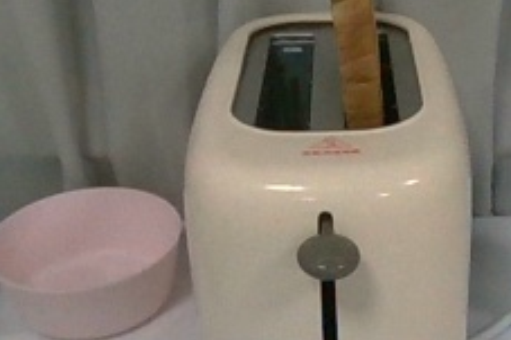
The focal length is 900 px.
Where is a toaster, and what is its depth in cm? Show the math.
Position in the image: (329, 233)
Edges: (187, 236), (469, 236)
Span in pixels = 469 - 187 = 282 px
Physical span: about 12.1 cm
Distance = focal length * physical span / span in pixels = 900 * 12.1 / 282 = 38.6 cm
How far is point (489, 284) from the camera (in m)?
0.560
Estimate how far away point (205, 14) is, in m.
0.532
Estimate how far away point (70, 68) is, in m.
0.549
